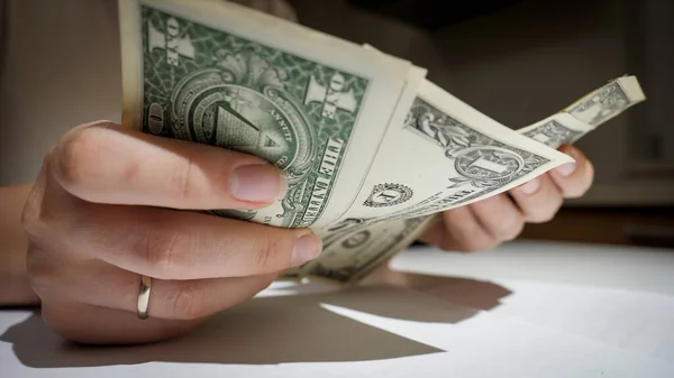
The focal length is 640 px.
Is the gold ring at 144,297 nearer than 130 mm to the camera or not? Format: JSON
Answer:
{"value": false}
How far away does pixel 173,105 sit from the point where this was shot, in mm? No need to be exact. Format: JSON
Answer:
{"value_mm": 214}
Work out which of pixel 3,264 and pixel 179,15 is closer to the camera. Format: JSON
Answer:
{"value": "pixel 179,15"}
Camera-to-pixel 416,187 range, in mm? No need to be exact. Format: JSON
Answer:
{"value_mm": 250}
